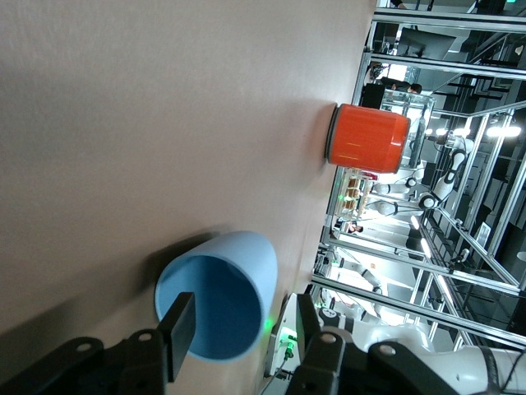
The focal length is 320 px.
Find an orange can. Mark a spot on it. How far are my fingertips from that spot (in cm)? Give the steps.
Where the fingertips would meet: at (245, 321), depth ~ 16.4 cm
Orange can: at (366, 139), depth ~ 88.4 cm
Ahead = object depth - fingertip depth = 88.4 - 16.4 = 72.0 cm
Right of the fingertips ~ 29.0 cm
Down from the fingertips ~ -23.3 cm
Distance = sqrt(ahead**2 + right**2 + down**2) = sqrt(72.0**2 + 29.0**2 + (-23.3)**2) = 81.0 cm
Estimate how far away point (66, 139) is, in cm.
12.3
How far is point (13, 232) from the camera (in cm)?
11.1
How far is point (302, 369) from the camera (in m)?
0.093
